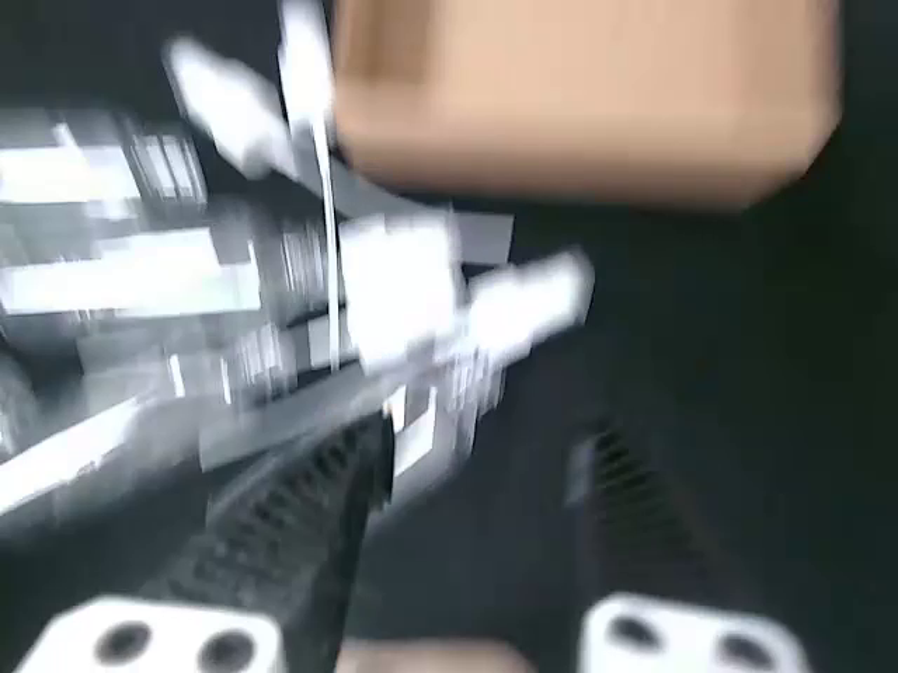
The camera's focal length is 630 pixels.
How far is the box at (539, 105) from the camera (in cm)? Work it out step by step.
Physical size ≈ 18.2 cm
Endpoints: (333, 105), (839, 105)
Apparent size = 839 - 333 = 506 px
Depth = focal length * physical size / apparent size = 630 * 18.2 / 506 = 22.7 cm
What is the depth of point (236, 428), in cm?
24.3
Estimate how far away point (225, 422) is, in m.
0.24
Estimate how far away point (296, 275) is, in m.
0.24
